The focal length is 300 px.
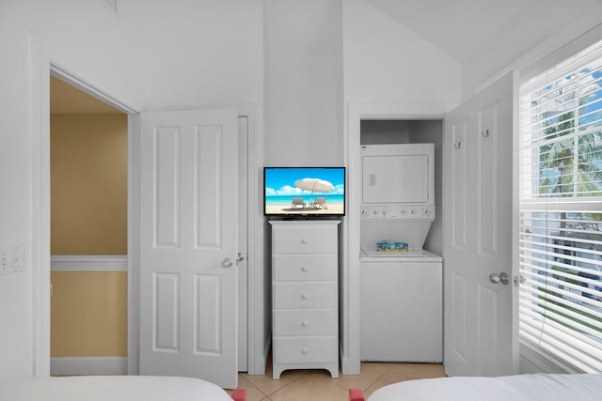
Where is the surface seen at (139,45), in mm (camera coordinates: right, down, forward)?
(-1203, -1157, 2211)

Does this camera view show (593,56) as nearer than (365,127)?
Yes

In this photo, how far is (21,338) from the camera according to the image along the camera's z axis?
130 centimetres

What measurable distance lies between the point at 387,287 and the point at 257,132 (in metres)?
1.63

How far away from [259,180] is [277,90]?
1.00 m

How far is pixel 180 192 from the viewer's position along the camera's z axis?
2.15m

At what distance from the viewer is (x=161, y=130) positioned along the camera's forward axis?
2.17 meters

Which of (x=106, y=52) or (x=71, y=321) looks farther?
(x=71, y=321)

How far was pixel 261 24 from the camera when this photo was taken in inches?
91.0

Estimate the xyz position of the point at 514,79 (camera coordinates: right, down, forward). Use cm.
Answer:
(110, -63, 153)

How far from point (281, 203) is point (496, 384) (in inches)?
67.3

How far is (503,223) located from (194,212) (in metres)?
1.95

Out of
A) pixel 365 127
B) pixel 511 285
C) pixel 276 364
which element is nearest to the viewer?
pixel 511 285

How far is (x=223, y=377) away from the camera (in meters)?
2.11

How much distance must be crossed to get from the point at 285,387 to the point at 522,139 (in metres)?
2.30

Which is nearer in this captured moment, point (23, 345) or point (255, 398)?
point (23, 345)

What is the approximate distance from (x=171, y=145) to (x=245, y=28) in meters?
1.08

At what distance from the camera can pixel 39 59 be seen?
138 cm

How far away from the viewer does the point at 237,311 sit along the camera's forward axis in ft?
7.23

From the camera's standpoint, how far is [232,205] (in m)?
2.13

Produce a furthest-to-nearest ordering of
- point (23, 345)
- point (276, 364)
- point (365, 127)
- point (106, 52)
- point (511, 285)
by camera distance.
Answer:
1. point (365, 127)
2. point (276, 364)
3. point (106, 52)
4. point (511, 285)
5. point (23, 345)

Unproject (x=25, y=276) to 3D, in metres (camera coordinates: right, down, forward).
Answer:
(-1.22, 0.34, 1.32)

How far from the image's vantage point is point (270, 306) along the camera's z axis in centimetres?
263
